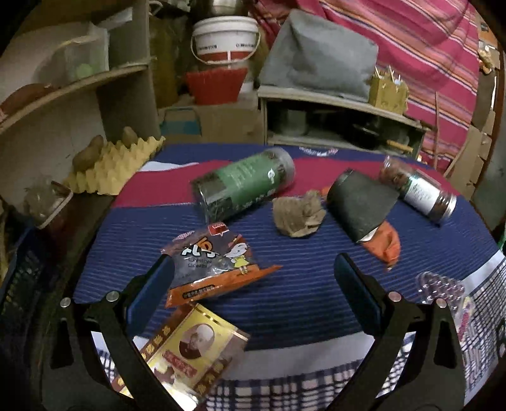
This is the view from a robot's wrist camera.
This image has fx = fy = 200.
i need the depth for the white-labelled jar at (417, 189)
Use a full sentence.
As far as I can tell, the white-labelled jar at (417, 189) is 0.220 m from the camera.

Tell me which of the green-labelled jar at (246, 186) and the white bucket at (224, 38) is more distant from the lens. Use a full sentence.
Between the green-labelled jar at (246, 186) and the white bucket at (224, 38), the one lying at greater depth is the white bucket.

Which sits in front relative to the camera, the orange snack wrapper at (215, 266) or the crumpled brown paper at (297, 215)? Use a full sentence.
From the camera's viewpoint, the closer of the orange snack wrapper at (215, 266) and the crumpled brown paper at (297, 215) is the orange snack wrapper.

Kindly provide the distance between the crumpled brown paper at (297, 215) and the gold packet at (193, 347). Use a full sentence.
A straight line from the crumpled brown paper at (297, 215) to the gold packet at (193, 347) would be 0.156 m long.

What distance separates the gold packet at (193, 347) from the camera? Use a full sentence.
As far as I can tell, the gold packet at (193, 347) is 0.104 m from the camera.

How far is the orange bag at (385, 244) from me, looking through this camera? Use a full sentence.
The z-distance from the camera to the orange bag at (385, 244) is 0.187 m.

